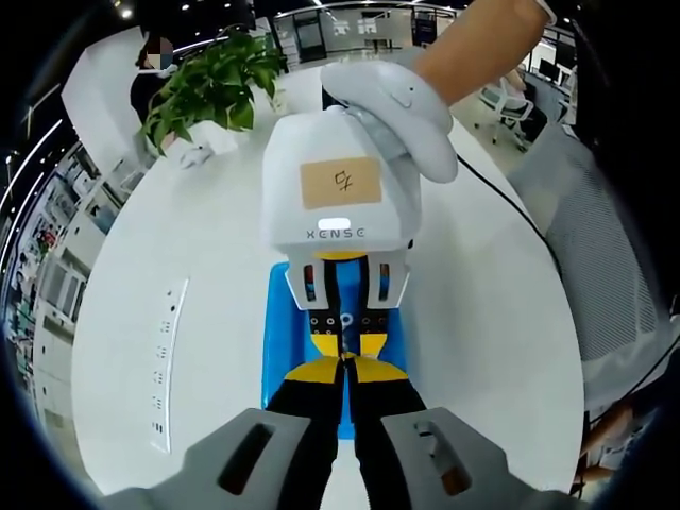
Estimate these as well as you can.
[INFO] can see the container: Yes
